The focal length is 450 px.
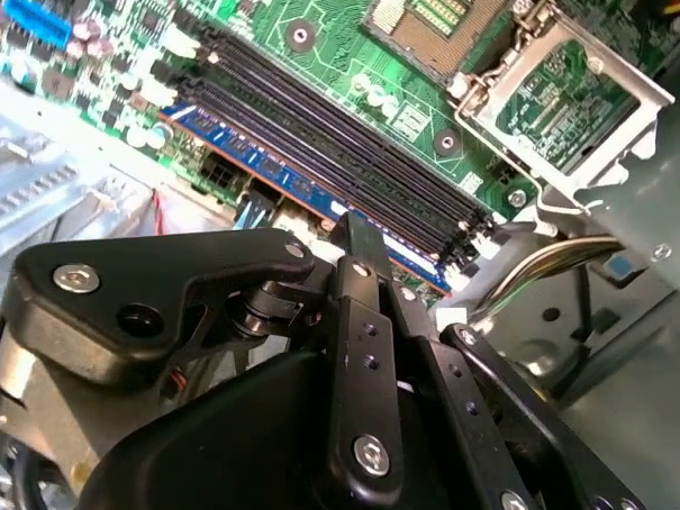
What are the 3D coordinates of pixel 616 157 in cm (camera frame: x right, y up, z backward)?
(10.5, 3.7, -16.8)

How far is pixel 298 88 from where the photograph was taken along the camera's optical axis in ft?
0.58

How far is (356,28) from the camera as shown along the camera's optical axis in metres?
0.17

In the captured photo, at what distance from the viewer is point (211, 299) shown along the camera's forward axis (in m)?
0.09

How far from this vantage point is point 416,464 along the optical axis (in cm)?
7.4

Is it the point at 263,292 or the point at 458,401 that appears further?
the point at 263,292

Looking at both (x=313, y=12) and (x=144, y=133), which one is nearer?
(x=313, y=12)

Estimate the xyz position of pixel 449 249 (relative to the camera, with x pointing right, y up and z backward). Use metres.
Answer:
(0.051, 0.002, -0.209)

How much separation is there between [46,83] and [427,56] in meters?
0.16

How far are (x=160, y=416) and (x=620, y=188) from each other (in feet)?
0.58

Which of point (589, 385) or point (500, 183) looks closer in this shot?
point (500, 183)

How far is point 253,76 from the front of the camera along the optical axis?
6.93 inches

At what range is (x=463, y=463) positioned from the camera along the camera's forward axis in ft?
0.23

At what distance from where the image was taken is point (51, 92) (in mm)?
183

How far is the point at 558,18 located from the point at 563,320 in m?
0.16

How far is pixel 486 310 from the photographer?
0.746 ft

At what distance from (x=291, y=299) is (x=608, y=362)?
223 millimetres
